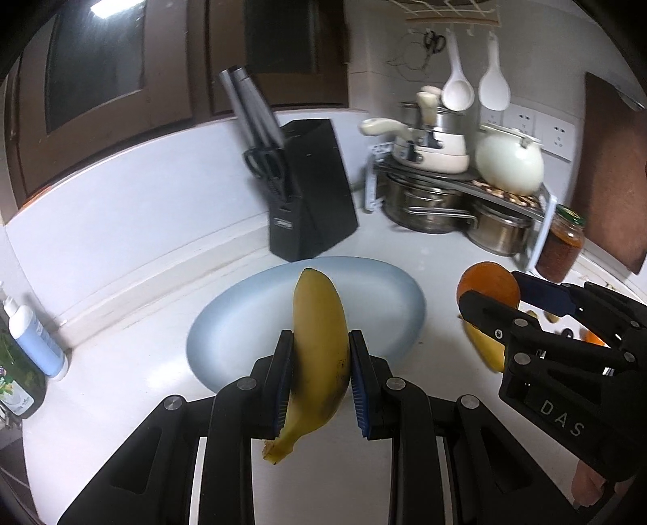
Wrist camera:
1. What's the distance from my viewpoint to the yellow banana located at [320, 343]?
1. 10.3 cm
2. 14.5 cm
1. 10.3 cm
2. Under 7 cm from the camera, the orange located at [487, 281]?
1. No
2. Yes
1. No
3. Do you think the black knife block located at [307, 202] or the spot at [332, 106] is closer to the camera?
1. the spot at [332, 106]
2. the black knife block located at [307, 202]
2. the black knife block located at [307, 202]
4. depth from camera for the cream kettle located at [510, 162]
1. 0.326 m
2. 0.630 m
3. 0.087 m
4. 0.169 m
1. 0.326 m
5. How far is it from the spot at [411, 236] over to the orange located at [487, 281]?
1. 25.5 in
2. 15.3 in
2. 15.3 in
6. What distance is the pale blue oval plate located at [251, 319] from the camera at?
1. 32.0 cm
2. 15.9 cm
1. 32.0 cm
